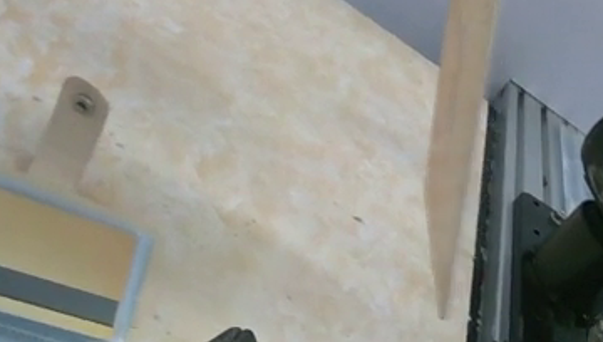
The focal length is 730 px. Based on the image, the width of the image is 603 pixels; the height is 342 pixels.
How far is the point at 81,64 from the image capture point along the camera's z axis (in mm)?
418

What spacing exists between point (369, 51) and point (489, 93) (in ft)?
0.63

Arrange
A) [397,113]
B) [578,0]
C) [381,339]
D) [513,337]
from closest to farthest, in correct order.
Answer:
[381,339], [513,337], [397,113], [578,0]

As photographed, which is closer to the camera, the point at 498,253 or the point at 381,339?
the point at 381,339

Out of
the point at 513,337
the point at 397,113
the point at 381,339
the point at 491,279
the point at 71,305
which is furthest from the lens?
the point at 397,113

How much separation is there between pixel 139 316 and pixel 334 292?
0.11m

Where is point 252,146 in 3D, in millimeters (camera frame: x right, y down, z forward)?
(-27, -13, 441)

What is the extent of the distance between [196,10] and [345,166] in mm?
150

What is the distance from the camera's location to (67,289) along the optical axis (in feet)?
0.95

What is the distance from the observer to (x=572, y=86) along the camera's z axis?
73.2cm

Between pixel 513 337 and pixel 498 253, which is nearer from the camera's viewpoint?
pixel 513 337

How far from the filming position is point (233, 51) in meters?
0.51

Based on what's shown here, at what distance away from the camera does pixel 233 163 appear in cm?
42.0

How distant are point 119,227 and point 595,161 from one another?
0.28 metres

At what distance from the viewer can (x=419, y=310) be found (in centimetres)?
40.7

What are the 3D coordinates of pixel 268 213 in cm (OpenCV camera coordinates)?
(-1.6, 2.4, 40.4)

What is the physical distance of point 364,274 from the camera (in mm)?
407

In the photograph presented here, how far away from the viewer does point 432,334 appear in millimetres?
397

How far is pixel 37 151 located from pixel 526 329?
0.939 ft

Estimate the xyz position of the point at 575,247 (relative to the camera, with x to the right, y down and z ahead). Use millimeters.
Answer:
(176, 48, 443)

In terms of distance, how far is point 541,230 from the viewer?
20.74 inches

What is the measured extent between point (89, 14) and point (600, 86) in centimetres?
50.7
